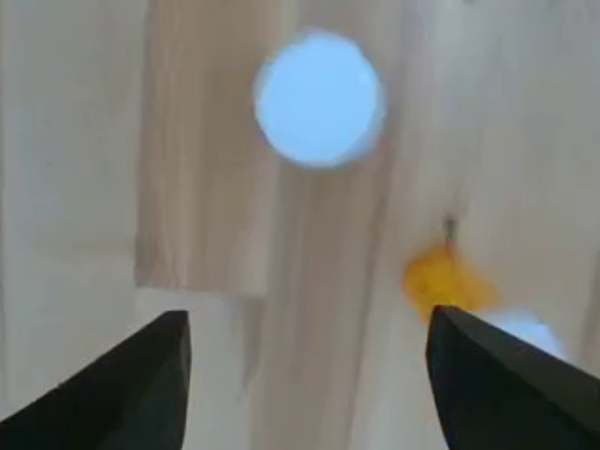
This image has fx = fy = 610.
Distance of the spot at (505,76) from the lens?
Estimated at 19.4cm.
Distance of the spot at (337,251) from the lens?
Estimated at 20.5cm.
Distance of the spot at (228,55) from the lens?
Estimated at 18.5cm.
